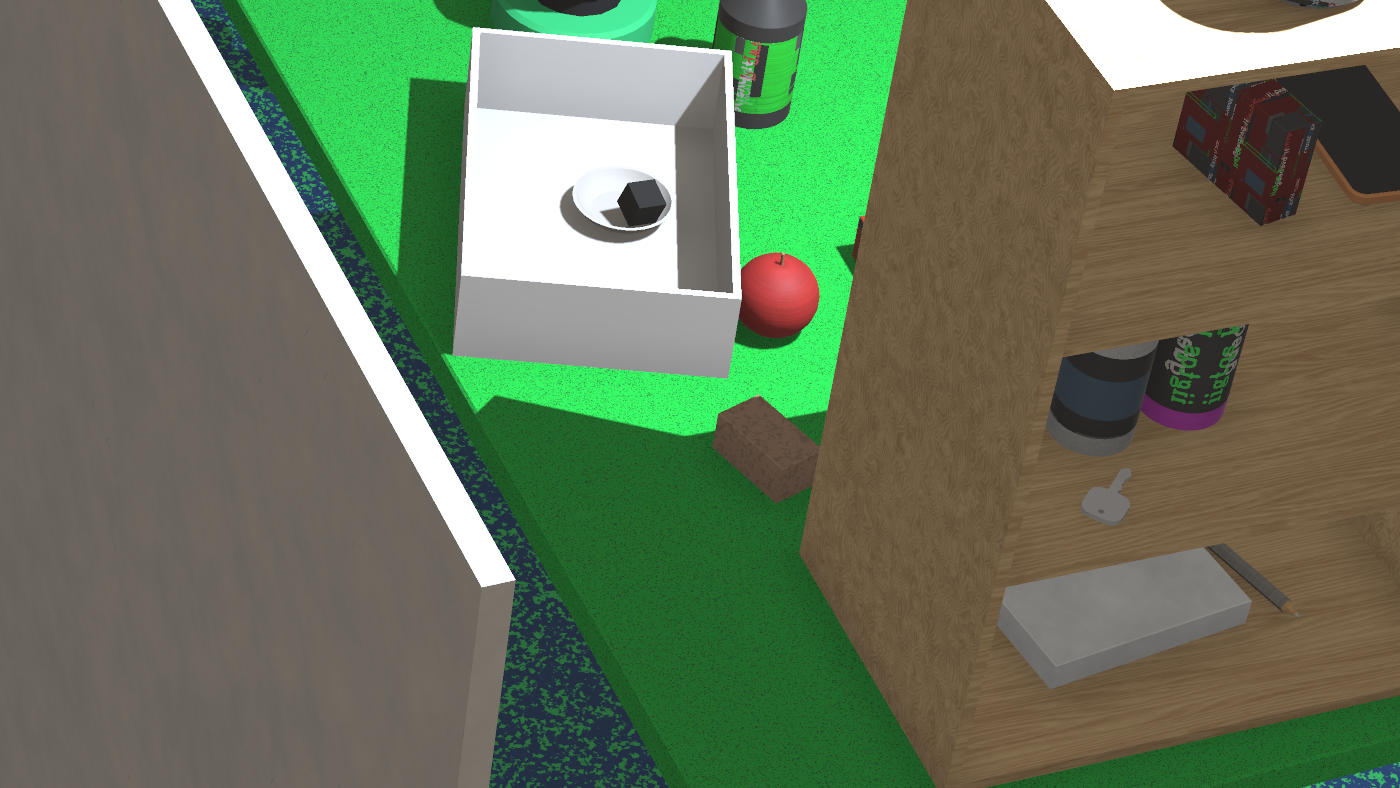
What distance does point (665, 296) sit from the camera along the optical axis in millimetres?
2742

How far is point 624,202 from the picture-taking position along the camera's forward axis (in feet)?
9.48

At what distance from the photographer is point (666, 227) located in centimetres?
291.3

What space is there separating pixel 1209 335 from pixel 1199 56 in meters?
0.33

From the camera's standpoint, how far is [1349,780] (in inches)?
153.78

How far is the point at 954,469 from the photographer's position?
2.41 metres

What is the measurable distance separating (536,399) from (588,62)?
0.34 meters

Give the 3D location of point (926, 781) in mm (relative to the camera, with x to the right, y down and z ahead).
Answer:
(148, 253, 2514)

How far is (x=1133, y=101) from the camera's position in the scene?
2.45 m

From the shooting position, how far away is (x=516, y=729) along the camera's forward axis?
3.81 m

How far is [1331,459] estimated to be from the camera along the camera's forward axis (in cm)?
250.3

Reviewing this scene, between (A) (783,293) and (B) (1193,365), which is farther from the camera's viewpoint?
(A) (783,293)

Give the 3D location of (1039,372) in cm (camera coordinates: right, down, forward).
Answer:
(20.0, -1.3, 227.4)

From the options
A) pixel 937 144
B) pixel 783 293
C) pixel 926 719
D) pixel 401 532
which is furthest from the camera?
pixel 783 293

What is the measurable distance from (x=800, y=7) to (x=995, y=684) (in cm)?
64.5

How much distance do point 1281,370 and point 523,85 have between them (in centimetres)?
70.5

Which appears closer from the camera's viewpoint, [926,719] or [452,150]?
[926,719]
